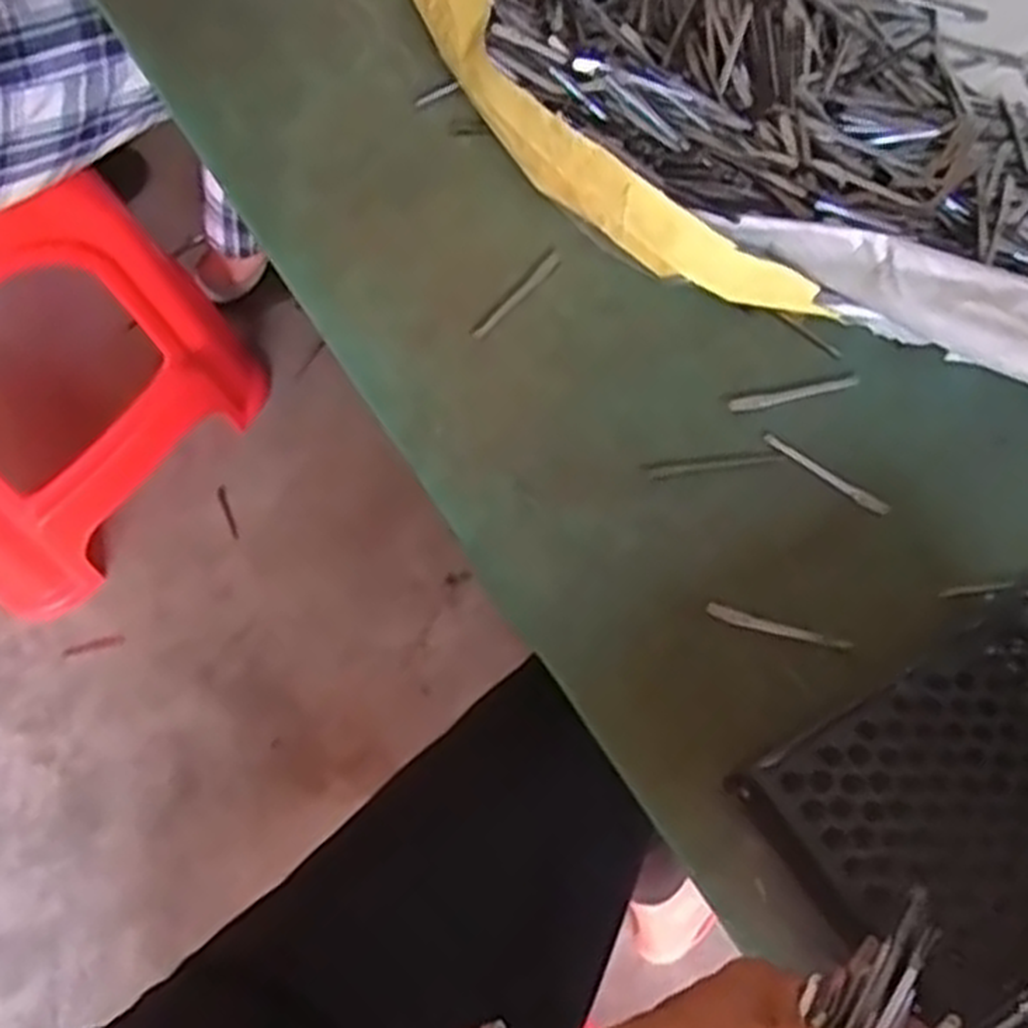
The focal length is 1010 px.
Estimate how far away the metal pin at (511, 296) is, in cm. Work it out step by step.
Opposite edges: (473, 338), (558, 253)
True size ≈ 6.4 cm
Apparent size = √((558 - 473)² + (338 - 253)²) = 120 px
Depth = focal length · true size / apparent size = 1010 · 6.4 / 120 = 53.9 cm
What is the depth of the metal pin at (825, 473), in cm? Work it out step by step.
Opposite edges: (763, 438), (888, 513)
True size ≈ 7.1 cm
Apparent size = √((888 - 763)² + (513 - 438)²) = 146 px
Depth = focal length · true size / apparent size = 1010 · 7.1 / 146 = 49.1 cm
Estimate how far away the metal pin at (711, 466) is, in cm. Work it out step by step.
Opposite edges: (645, 473), (780, 455)
True size ≈ 6.7 cm
Apparent size = √((780 - 645)² + (473 - 455)²) = 136 px
Depth = focal length · true size / apparent size = 1010 · 6.7 / 136 = 49.8 cm
